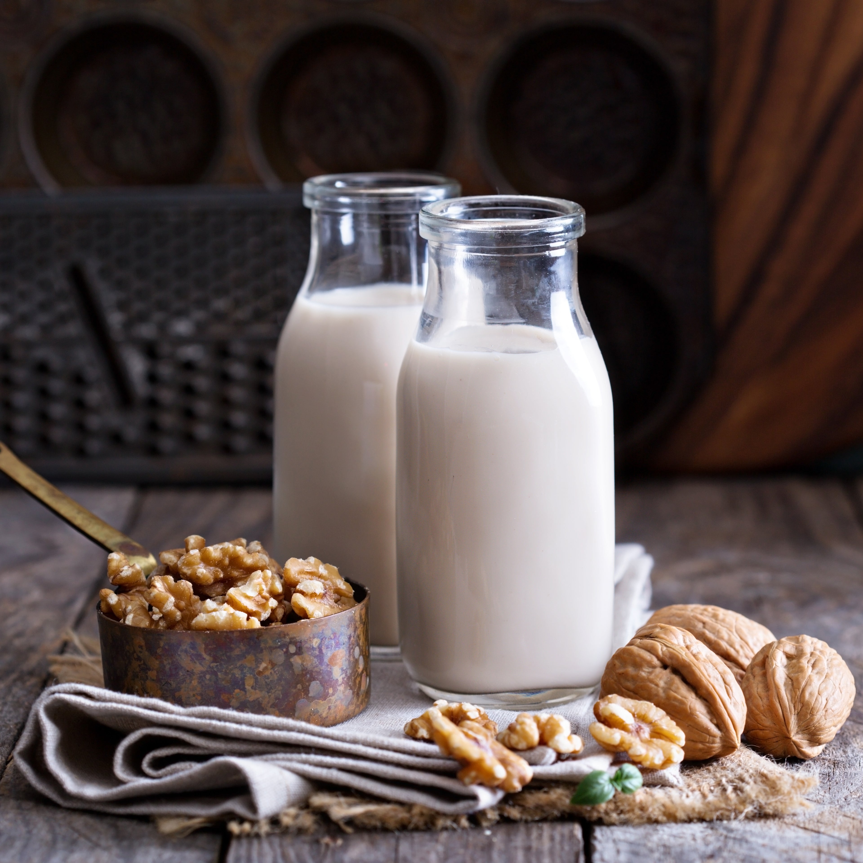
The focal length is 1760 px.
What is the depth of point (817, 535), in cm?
72.8
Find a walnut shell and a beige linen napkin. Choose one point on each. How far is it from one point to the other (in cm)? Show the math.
Walnut shell: at (681, 687), depth ≈ 47.4 cm
Beige linen napkin: at (274, 747), depth ≈ 46.5 cm
Gap in the image plane ≈ 11.0 cm
Depth gap = 47.4 - 46.5 = 0.9 cm
Total distance = sqrt(gap in the image plane^2 + depth gap^2) = sqrt(11.0^2 + 0.9^2) = 11.0 cm
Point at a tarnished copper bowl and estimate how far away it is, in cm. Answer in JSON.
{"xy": [249, 664], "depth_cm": 47.1}
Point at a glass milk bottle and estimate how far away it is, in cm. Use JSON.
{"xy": [503, 461], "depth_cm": 48.6}
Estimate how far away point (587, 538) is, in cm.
49.8
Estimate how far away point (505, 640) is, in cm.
49.6
